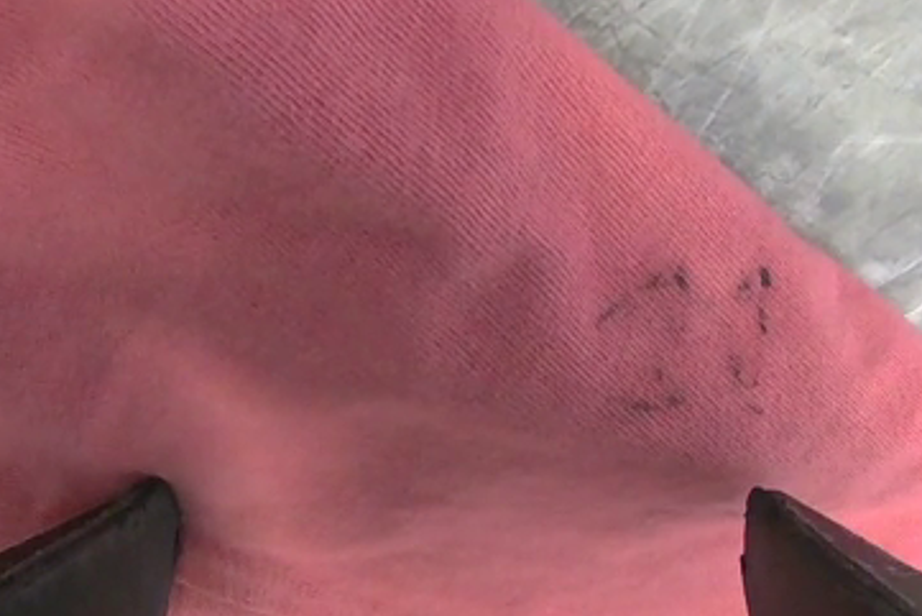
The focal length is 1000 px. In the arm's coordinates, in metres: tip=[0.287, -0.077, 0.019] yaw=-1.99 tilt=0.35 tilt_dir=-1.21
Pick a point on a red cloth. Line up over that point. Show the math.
Red cloth: pixel (317, 279)
Going straight down, the gripper lands at: (450, 500)
Error right in the image ≈ -0.016 m
Error up in the image ≈ 0.040 m
Image right, in the arm's axes = (cos(yaw), sin(yaw)) = (cos(-1.99), sin(-1.99)) = (-0.407, -0.913)
Image up, in the arm's axes = (-sin(yaw), cos(yaw)) = (0.913, -0.407)
Move = error right × image right + error up × image up = -0.016 × (-0.407, -0.913) + 0.040 × (0.913, -0.407) = (0.043, -0.002) m
New position = tip + move = (0.287, -0.077) + (0.043, -0.002) = (0.330, -0.079) m
Distance to move = √(0.043² + (-0.002)²) = 0.043 m
Lined up before the move (within 0.02 m)? 0.043 ≥ 0.02, so no
